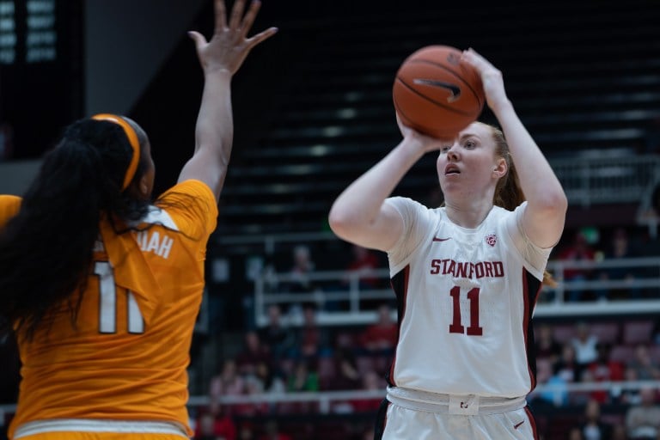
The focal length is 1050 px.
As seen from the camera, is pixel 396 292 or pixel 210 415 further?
pixel 210 415

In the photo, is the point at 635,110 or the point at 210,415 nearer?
the point at 210,415

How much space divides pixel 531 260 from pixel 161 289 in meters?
1.67

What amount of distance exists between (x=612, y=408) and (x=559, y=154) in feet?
25.7

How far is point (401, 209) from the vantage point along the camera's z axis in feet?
13.4

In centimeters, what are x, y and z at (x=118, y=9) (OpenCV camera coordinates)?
(-360, -357, 1784)

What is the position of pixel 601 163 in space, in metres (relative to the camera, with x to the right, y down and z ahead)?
(4.78, -0.99, 18.44)

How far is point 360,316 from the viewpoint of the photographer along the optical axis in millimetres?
15570

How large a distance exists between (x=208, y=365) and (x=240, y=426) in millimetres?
3758

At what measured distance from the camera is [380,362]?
546 inches

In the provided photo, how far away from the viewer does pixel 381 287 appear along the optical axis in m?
16.2

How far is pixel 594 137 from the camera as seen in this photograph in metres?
19.8

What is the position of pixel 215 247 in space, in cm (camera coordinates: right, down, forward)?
(-198, 47, 1814)

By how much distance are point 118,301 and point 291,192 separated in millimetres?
17195

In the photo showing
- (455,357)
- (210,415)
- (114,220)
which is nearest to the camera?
(114,220)

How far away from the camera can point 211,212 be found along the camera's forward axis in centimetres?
331

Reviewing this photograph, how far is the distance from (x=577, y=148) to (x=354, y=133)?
4.37 m

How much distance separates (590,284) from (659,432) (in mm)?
3720

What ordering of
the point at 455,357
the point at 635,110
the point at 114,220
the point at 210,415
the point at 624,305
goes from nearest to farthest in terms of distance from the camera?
the point at 114,220 < the point at 455,357 < the point at 210,415 < the point at 624,305 < the point at 635,110

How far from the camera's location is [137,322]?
118 inches

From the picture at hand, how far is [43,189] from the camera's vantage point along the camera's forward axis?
291 centimetres

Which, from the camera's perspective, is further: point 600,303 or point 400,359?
point 600,303

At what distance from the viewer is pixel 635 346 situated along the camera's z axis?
13930mm
